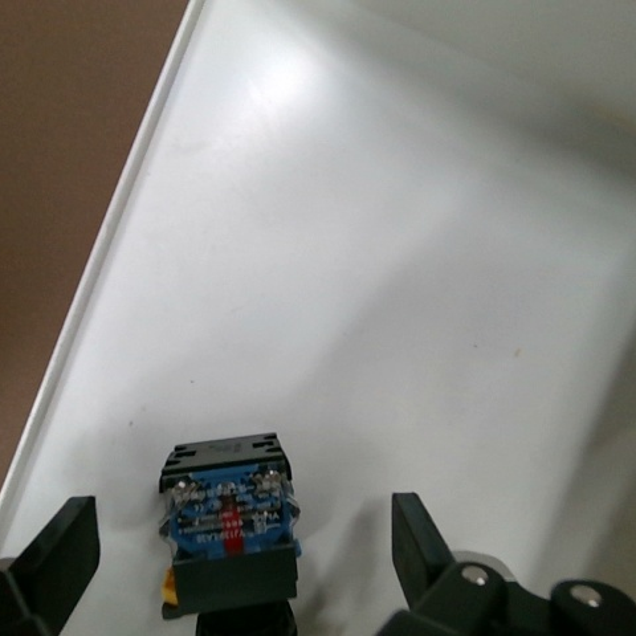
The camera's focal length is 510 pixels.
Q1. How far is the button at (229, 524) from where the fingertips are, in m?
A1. 0.031

